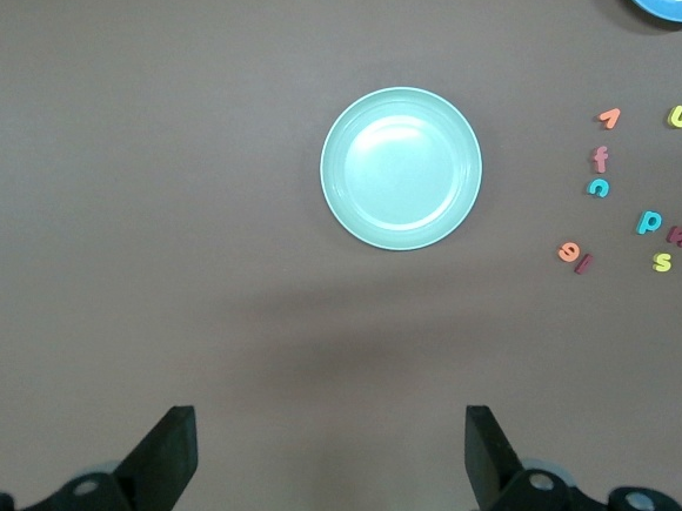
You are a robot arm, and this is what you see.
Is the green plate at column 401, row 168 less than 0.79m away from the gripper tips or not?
Yes.

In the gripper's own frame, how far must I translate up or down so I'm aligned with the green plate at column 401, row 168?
0.120m up.

